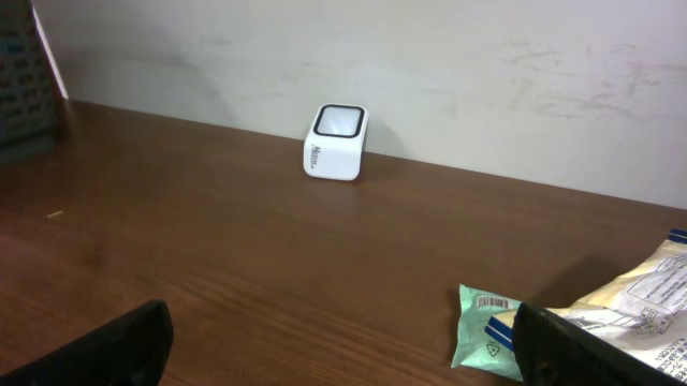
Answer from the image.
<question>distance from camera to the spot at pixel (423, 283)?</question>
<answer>It's roughly 14.1 inches from the lens.</answer>
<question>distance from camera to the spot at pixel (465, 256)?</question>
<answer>It's roughly 15.6 inches from the lens.</answer>
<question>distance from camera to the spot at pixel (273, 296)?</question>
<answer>It's roughly 13.2 inches from the lens.</answer>
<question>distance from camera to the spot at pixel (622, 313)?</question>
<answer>It's roughly 9.5 inches from the lens.</answer>
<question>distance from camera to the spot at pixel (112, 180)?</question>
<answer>It's roughly 20.8 inches from the lens.</answer>
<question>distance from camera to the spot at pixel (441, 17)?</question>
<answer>It's roughly 20.6 inches from the lens.</answer>
